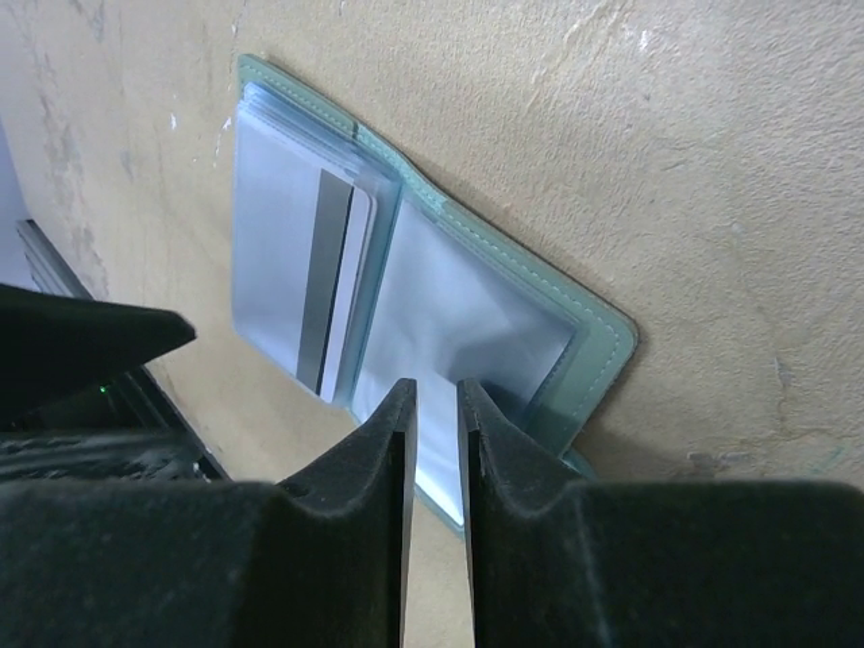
Input: how much further does the gripper need to advance to be level with the card holder @ (370,282)
Report lengths in cm.
Output: The card holder @ (370,282) is 3.2 cm ahead.
Input: how far left-right is the card holder @ (370,282) relative to the hand
Report lengths in cm.
Output: From here, 2.0 cm left.
